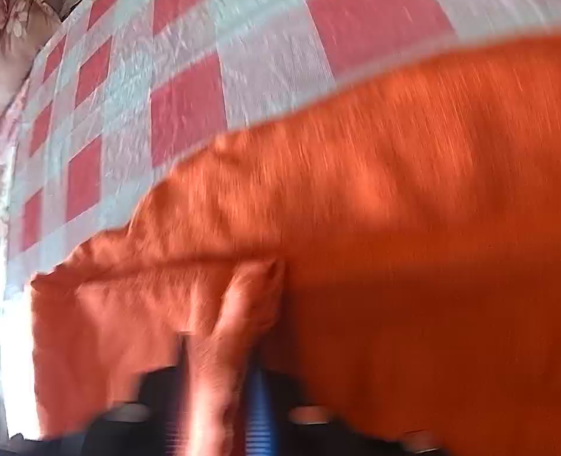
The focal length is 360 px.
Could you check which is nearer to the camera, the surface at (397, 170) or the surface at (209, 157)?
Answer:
The surface at (397, 170).
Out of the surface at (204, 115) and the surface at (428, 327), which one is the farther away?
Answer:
The surface at (204, 115).
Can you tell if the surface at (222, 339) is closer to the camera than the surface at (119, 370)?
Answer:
Yes.
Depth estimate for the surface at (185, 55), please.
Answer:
208 mm.
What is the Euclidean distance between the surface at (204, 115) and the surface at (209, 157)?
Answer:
50 mm.
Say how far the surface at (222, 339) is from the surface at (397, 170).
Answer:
80 mm.
